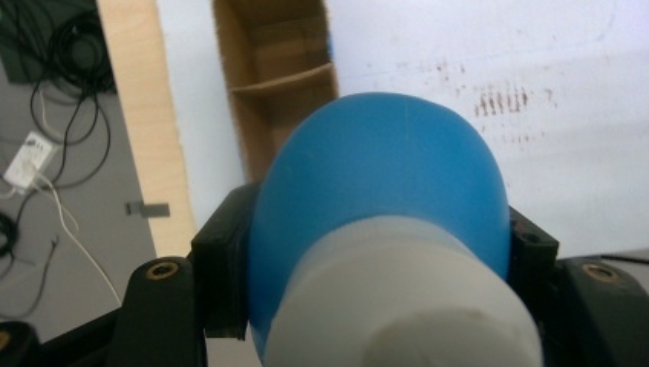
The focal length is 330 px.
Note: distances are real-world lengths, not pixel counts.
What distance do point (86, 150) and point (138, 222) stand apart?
1.039 ft

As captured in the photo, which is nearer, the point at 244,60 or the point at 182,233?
the point at 244,60

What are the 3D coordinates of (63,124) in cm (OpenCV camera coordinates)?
(-93.5, -21.3, 117.9)

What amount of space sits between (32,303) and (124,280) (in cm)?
39.5

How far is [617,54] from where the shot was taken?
17.33 inches

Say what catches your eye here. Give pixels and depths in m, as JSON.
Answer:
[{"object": "bottle", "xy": [383, 199], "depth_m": 0.072}]

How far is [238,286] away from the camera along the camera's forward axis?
0.078 m

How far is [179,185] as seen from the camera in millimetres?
507

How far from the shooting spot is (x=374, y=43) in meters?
0.446

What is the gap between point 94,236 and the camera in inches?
48.96

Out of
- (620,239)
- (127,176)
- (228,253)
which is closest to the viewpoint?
(228,253)

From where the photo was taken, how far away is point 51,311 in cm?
129.7

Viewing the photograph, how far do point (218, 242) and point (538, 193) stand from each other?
518 mm

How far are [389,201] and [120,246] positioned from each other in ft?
4.691

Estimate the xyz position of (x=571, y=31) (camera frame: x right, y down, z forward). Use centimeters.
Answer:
(32.7, -20.3, 43.7)

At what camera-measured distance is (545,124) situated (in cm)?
45.8

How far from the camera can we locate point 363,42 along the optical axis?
1.465ft

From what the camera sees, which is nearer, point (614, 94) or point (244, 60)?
point (244, 60)
